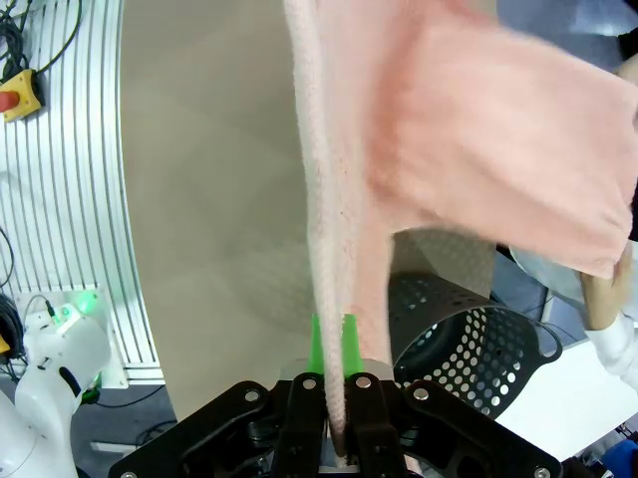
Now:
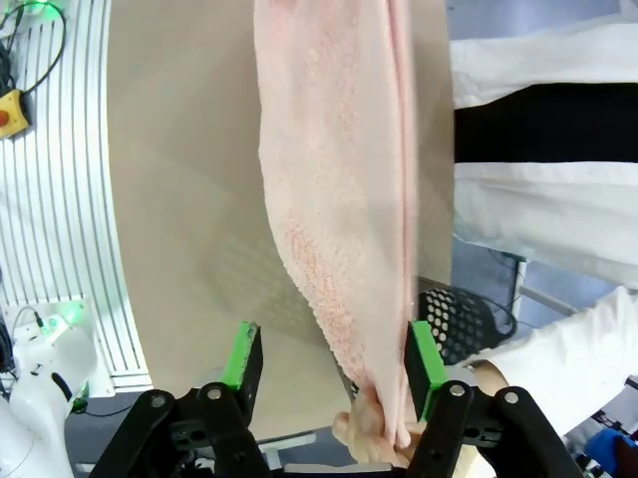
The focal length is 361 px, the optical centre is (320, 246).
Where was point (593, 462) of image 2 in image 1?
[608, 471]
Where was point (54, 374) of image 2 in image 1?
[62, 369]
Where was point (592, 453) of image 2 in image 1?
[608, 462]
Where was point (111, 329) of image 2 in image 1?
[126, 320]
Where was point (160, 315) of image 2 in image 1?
[175, 312]
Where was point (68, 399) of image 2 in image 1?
[76, 394]
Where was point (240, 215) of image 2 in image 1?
[265, 209]
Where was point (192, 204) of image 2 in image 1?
[212, 195]
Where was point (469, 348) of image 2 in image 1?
[507, 365]
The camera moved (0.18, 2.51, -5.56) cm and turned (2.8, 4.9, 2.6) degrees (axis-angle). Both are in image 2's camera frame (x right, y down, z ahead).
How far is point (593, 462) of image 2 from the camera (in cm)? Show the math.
Match in image 1: (608, 471)
Lens distortion: too large to triangulate
Depth ≈ 175.6 cm
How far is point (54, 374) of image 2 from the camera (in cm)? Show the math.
Match in image 1: (62, 369)
Lens distortion: too large to triangulate
Depth ≈ 47.7 cm
